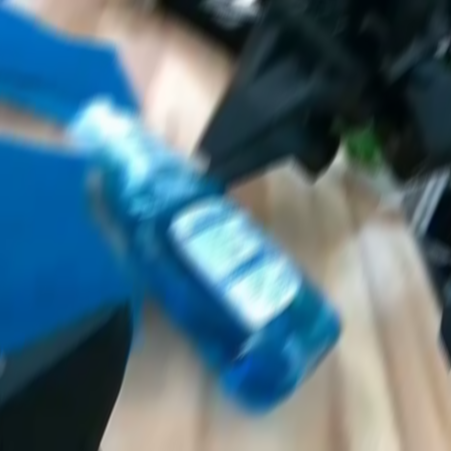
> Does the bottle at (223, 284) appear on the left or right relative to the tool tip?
Left.
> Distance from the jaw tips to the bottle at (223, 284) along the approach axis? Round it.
Around 0.07 m.
